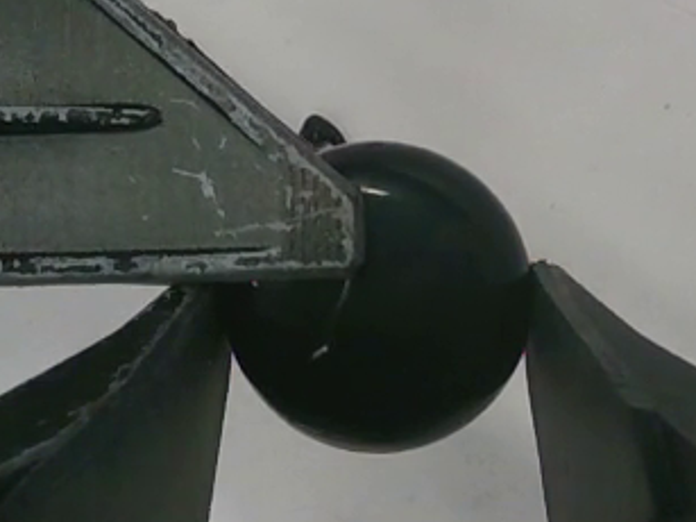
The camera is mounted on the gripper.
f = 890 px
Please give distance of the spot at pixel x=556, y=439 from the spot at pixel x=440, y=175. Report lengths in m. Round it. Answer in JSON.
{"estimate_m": 0.04}

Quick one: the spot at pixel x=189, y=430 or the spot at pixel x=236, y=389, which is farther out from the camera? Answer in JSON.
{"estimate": "spot at pixel x=236, y=389"}

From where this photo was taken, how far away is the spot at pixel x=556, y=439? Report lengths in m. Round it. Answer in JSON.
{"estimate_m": 0.13}

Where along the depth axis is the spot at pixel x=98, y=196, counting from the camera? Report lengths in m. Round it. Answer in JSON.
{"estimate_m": 0.13}

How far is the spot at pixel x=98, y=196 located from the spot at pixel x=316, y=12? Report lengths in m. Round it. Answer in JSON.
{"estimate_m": 0.33}

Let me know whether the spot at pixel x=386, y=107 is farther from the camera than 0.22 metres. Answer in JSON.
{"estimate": true}

